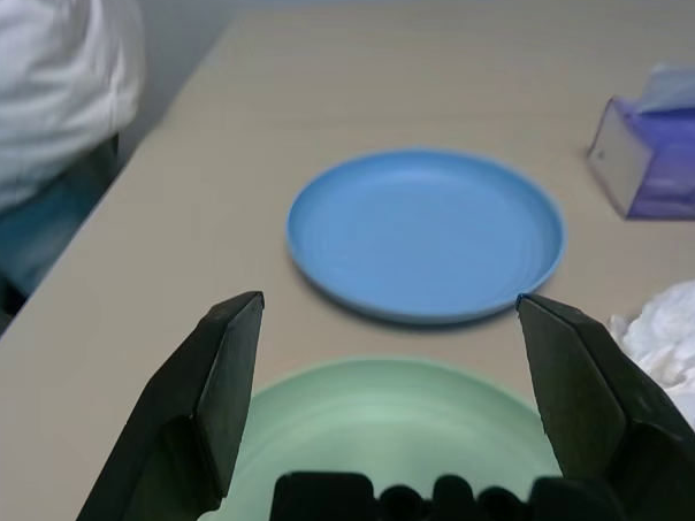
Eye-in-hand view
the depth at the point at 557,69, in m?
0.594
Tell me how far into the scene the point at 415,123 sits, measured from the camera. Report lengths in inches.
19.6
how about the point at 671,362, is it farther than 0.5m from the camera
No.
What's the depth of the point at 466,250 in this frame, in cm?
32.0
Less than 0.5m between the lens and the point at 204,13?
No.
